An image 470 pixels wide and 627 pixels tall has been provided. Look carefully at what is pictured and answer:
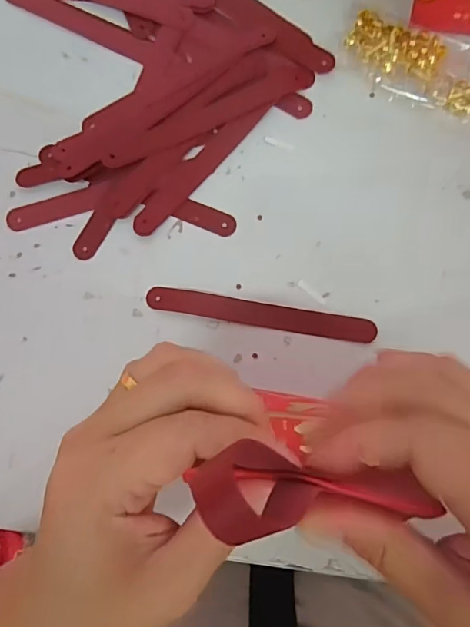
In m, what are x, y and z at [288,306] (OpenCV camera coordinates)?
(0.031, -0.004, 0.269)

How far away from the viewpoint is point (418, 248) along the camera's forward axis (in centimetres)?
27.1

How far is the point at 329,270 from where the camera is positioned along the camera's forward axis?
269 millimetres

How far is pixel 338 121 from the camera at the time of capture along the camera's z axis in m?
0.283

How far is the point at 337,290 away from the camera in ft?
0.877

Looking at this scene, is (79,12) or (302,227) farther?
(79,12)

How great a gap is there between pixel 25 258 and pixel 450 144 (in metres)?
0.262

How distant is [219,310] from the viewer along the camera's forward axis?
27.1cm

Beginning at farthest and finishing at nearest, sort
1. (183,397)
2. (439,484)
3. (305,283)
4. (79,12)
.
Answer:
(79,12) > (305,283) > (183,397) > (439,484)

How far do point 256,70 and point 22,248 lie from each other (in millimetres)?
180

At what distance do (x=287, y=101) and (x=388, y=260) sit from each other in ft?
0.375

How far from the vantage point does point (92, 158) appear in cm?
28.2

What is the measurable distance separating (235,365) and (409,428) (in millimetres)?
132

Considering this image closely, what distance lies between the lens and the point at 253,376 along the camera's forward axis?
263 mm

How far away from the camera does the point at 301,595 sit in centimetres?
32.1

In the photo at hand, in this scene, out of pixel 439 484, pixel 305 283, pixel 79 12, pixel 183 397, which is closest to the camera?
pixel 439 484

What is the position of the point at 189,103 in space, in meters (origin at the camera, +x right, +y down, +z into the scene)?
(-0.028, -0.129, 0.286)

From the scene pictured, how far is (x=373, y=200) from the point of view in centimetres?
27.5

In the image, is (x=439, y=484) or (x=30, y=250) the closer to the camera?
(x=439, y=484)

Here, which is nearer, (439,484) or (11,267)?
(439,484)

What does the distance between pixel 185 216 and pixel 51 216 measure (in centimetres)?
8.4

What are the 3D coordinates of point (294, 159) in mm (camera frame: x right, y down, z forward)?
(35, -92, 280)

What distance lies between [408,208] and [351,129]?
0.192 ft
